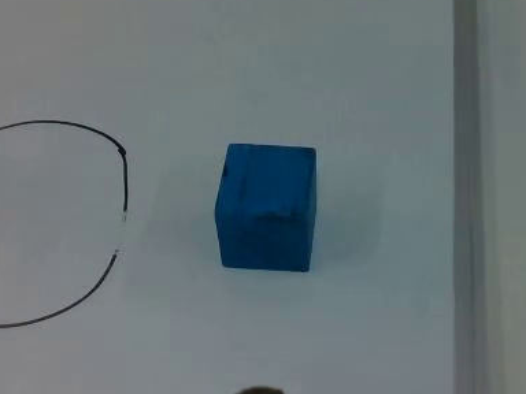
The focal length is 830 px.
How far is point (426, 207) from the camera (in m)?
0.481
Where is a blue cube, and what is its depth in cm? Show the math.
Position in the image: (266, 199)
Edge pixels: (262, 268), (269, 145)
Size in the image = √((269 - 262)² + (268 - 145)²) = 123 px
Physical size ≈ 6.7 cm
Depth = focal length · physical size / size in the image = 830 · 6.7 / 123 = 45.2 cm
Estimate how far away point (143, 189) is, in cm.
49.9
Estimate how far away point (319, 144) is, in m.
0.516
